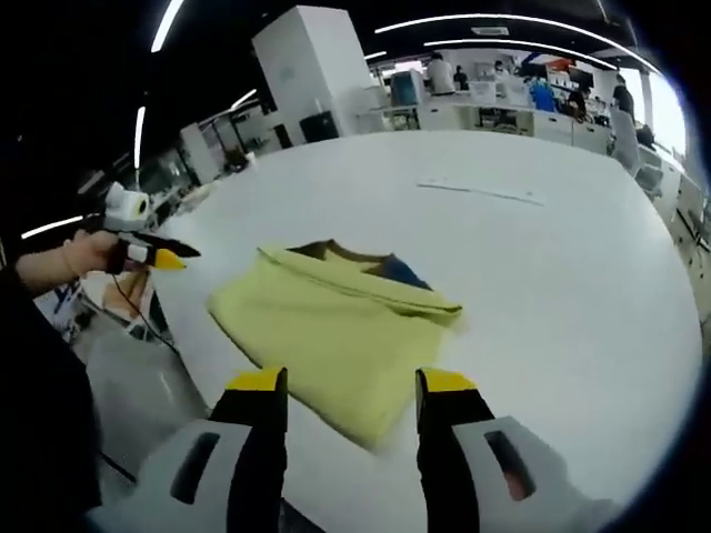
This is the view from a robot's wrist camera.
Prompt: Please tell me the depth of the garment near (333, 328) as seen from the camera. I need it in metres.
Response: 0.278 metres

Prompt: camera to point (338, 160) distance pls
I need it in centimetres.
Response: 83.5 centimetres

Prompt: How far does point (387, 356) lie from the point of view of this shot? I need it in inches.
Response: 9.0 inches

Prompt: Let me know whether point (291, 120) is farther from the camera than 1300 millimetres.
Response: Yes

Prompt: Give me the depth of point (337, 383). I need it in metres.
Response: 0.222 metres

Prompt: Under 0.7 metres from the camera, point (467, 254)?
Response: Yes

